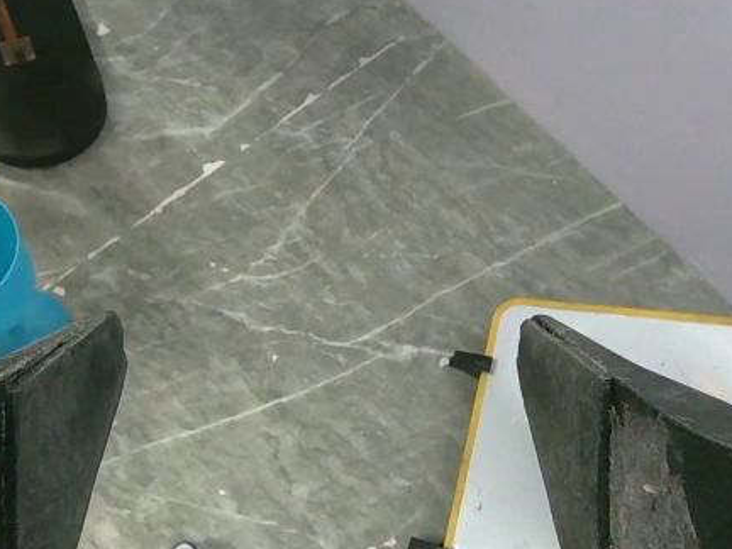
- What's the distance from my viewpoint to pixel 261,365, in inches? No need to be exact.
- 21 in
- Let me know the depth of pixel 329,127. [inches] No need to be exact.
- 24 in
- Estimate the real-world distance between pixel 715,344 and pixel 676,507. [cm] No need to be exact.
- 45 cm
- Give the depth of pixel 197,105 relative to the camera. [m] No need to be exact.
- 0.60 m
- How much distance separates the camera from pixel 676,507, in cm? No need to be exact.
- 8 cm
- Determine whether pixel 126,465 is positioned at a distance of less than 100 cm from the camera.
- yes
